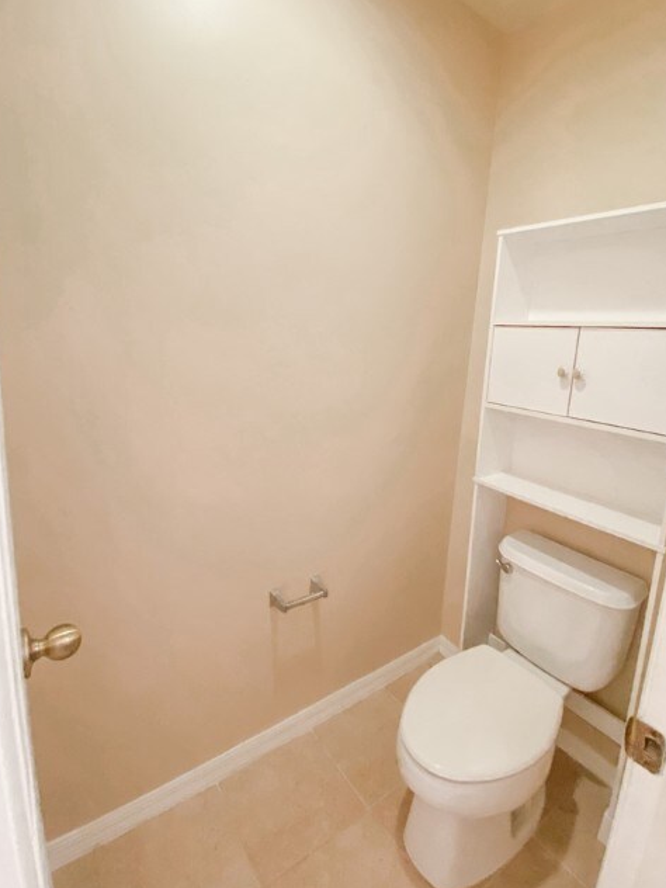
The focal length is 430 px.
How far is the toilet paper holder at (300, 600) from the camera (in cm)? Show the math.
Edges: (269, 605), (327, 586)
Real span ≈ 20.1 cm
Span in pixels = √((327 - 269)² + (605 - 586)²) = 61 px
Depth = focal length · real span / span in pixels = 430 · 20.1 / 61 = 141.7 cm
